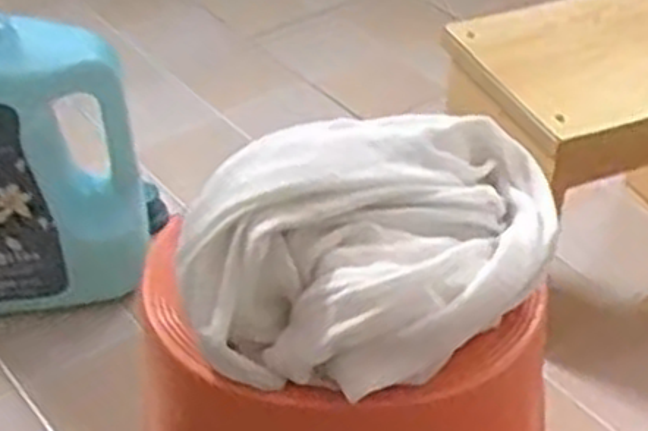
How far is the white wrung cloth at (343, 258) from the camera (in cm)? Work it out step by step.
Edges: (175, 258), (550, 258)
True size ≈ 22.9 cm
Size in pixels = 550 - 175 = 375 px
Focal length ≈ 1020 px
Distance = focal length * true size / size in pixels = 1020 * 22.9 / 375 = 62.3 cm
